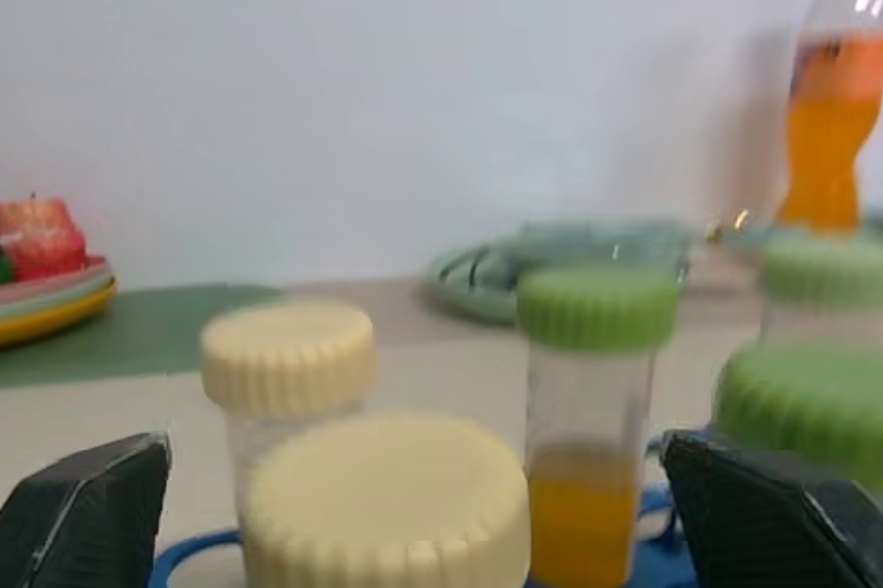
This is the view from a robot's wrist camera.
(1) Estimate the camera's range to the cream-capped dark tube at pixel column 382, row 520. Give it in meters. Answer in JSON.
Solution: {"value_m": 0.078}
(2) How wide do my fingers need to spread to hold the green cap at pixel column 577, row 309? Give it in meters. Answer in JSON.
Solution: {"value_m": 0.033}
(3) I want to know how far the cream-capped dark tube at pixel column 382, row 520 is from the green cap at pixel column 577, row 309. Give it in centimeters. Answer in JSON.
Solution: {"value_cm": 9.1}
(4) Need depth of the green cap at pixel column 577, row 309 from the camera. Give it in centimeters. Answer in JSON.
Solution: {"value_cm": 15.2}
